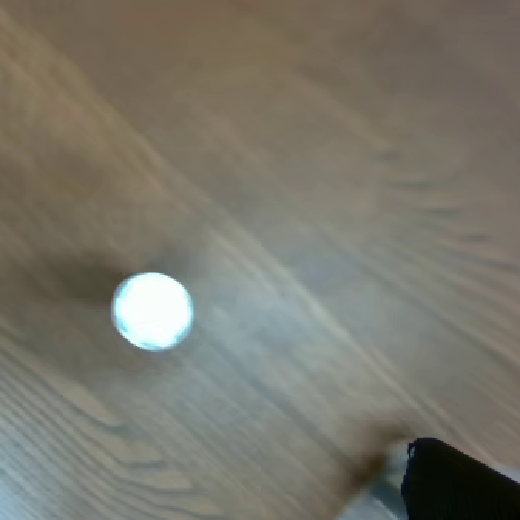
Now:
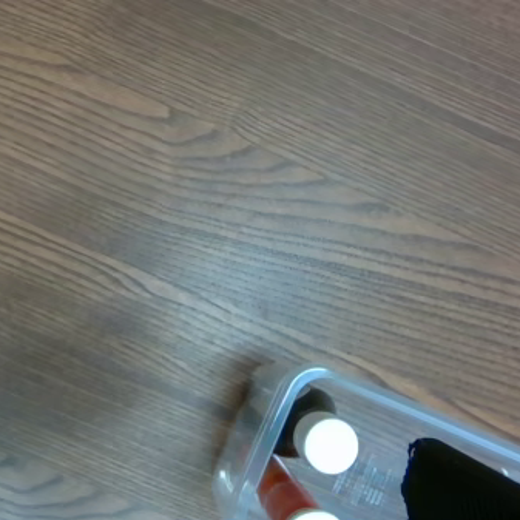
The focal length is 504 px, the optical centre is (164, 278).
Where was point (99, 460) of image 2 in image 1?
[207, 460]
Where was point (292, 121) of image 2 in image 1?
[507, 198]
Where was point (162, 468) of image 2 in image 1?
[263, 490]
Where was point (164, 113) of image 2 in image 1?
[387, 147]
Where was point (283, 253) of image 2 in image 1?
[451, 324]
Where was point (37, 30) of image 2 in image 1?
[295, 22]
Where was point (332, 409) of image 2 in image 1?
hidden
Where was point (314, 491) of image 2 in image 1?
out of view
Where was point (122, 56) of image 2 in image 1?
[367, 77]
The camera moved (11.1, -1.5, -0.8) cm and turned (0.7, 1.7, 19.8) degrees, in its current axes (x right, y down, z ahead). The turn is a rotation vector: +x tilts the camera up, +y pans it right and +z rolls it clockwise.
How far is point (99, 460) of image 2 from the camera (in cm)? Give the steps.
In image 1: (207, 460)
Lens distortion: small
With the camera's turn undone = (207, 460) rotated by (-0.7, -1.7, -19.8) degrees = (253, 443)
Disparity in x = 253 - 99 = 154 px
Pixels from centre = 253 - 164 = 89 px
Depth = (focal length · move right - pixels from centre · move ahead) / disparity = (504 · 11.1 - 89 · (-0.8)) / 154 = (5594.4 - (-71.2)) / 154 = 5665.6 / 154 = 36.8 cm
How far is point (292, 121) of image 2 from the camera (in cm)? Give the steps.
In image 1: (507, 198)
Lens distortion: small
With the camera's turn undone = (507, 198) rotated by (-0.7, -1.7, -19.8) degrees = (440, 99)
Disparity in x = 440 - 292 = 148 px
Pixels from centre = 440 - 164 = 276 px
Depth = (focal length · move right - pixels from centre · move ahead) / disparity = (504 · 11.1 - 276 · (-0.8)) / 148 = (5594.4 - (-220.8)) / 148 = 5815.2 / 148 = 39.3 cm
